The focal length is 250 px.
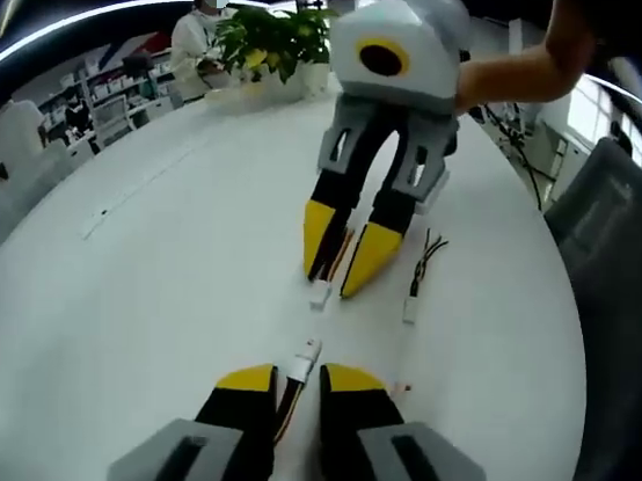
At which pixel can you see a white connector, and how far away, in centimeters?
[320, 294], 15.5 centimeters

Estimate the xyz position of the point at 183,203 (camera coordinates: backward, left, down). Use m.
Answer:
(-0.247, 0.157, -0.044)

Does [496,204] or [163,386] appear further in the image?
[496,204]

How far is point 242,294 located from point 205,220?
4.06 inches

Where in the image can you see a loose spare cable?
(409, 310)

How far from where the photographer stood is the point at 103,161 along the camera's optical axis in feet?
1.525

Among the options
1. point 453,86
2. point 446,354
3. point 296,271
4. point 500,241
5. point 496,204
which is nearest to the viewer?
point 453,86

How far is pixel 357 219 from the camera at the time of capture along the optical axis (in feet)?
0.709

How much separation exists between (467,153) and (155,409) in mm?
506

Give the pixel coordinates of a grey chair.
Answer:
[618, 219]

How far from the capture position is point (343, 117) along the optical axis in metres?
0.154

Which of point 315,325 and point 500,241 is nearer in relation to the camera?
point 315,325

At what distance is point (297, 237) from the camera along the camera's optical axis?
0.659ft

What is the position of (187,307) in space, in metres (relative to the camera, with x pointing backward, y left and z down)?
(-0.149, 0.094, 0.047)

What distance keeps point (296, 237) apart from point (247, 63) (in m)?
0.539

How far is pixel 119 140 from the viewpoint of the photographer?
2.036ft

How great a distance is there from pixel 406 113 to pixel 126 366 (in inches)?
10.11

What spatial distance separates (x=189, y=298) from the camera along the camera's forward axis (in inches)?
6.10

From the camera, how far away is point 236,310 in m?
0.150

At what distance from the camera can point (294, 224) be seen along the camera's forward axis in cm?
21.3
